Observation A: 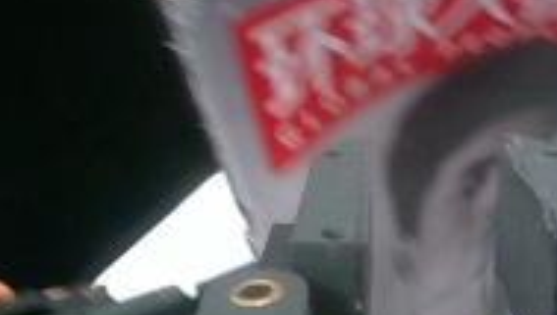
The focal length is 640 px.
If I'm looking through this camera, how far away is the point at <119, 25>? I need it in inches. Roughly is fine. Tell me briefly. Close to 57 inches.
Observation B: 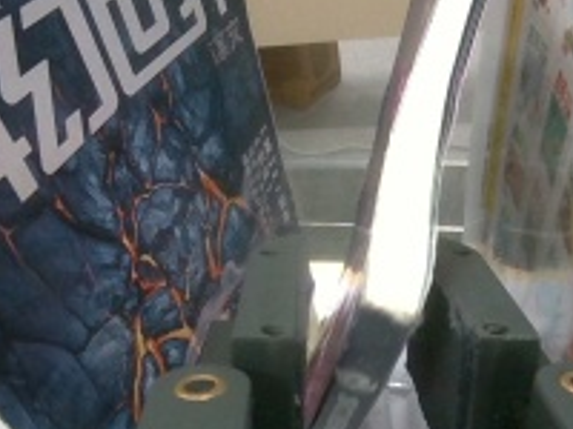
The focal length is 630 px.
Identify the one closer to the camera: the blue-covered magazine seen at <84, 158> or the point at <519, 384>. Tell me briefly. The point at <519, 384>, by the look of it.
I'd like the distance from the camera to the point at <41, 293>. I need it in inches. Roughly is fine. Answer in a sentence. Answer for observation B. It's 7 inches away.
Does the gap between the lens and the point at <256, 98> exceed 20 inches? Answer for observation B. no
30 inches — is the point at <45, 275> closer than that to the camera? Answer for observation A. no
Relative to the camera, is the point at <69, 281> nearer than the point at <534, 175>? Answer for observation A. no
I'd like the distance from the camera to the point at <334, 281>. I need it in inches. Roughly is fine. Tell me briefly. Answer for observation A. Depth: 3 inches.
